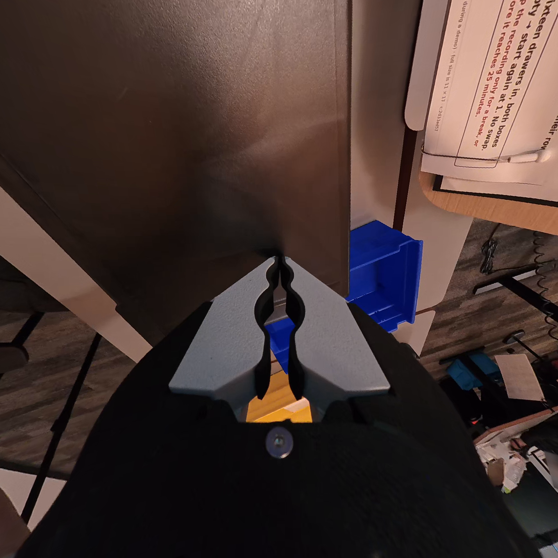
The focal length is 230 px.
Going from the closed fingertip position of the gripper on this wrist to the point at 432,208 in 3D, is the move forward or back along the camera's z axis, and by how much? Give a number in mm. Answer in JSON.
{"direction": "forward", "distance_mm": 279}

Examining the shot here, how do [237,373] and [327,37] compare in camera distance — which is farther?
[327,37]

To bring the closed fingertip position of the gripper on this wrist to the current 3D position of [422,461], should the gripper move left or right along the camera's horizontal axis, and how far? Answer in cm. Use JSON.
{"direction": "right", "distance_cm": 2.9}

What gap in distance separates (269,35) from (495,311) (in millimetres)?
3100

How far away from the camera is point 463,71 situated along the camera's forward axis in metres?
0.197

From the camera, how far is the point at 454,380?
3097mm

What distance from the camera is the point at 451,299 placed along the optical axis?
78.14 inches

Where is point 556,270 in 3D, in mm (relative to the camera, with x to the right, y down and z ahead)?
(2454, -78, 2071)

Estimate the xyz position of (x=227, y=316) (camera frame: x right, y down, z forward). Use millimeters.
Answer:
(-19, 14, 87)

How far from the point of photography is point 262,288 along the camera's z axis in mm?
103

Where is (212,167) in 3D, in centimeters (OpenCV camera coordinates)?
(-3.2, -5.3, 11.2)

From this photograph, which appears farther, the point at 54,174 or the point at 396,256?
the point at 396,256

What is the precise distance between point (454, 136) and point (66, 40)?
28.7 cm

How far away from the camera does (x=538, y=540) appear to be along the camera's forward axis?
4.175 meters

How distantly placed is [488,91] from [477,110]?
13 millimetres

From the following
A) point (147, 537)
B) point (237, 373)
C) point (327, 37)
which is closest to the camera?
point (147, 537)

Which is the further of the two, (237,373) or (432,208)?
(432,208)

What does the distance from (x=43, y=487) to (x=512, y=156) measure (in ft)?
12.459

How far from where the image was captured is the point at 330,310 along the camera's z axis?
0.298 feet

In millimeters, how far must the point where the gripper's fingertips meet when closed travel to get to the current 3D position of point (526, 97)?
241

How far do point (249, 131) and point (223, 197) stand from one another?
0.033m

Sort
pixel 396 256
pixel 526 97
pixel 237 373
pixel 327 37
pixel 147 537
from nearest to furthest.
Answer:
1. pixel 147 537
2. pixel 237 373
3. pixel 327 37
4. pixel 526 97
5. pixel 396 256

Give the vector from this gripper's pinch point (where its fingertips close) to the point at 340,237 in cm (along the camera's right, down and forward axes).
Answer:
(4.1, -1.4, 0.4)

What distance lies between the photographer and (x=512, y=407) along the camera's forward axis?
2.403 metres

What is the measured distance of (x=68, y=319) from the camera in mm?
1241

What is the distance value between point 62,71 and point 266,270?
0.339 ft

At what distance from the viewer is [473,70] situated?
7.63 inches
